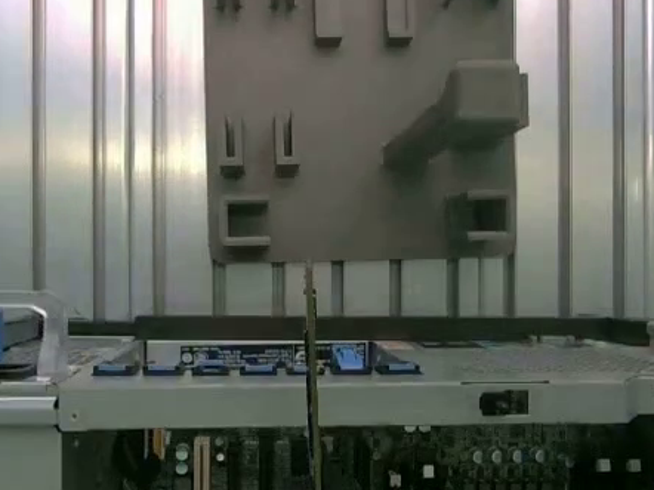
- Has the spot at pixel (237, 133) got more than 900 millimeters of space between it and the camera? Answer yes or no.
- No
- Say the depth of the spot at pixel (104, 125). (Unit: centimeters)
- ~38.2 centimeters
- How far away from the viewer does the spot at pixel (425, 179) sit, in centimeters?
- ~40.1 centimeters
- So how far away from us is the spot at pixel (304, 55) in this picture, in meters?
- ~0.394 meters
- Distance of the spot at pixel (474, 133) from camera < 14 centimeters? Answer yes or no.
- No
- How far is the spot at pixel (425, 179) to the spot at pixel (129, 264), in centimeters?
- ~20.5 centimeters
